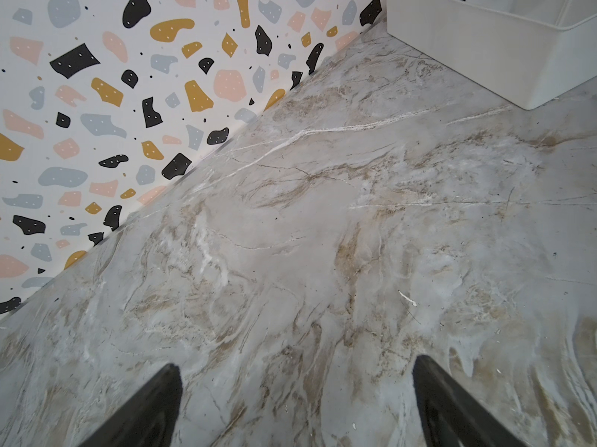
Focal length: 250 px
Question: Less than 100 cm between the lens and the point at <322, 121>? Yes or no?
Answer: Yes

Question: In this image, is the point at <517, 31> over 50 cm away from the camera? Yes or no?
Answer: No

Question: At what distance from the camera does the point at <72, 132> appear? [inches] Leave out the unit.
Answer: 14.8

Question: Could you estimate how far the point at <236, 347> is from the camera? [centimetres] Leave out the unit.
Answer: 26.2

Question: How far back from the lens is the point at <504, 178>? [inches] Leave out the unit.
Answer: 10.6

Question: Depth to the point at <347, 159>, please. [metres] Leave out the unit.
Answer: 0.354

